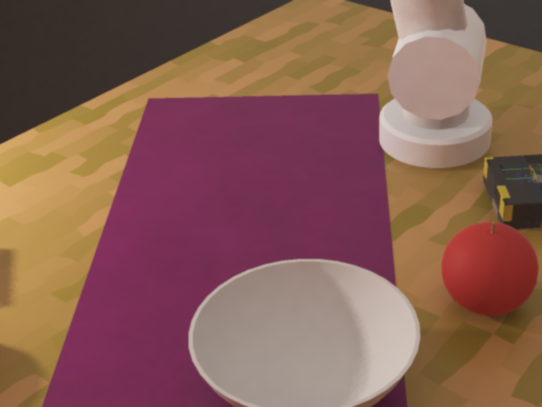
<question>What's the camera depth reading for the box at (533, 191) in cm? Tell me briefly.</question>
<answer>Around 86.5 cm.</answer>
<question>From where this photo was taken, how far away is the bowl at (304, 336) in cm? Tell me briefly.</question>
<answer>Depth: 75.2 cm.</answer>
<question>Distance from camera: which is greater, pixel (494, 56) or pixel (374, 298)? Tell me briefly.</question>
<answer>Farther: pixel (494, 56)</answer>
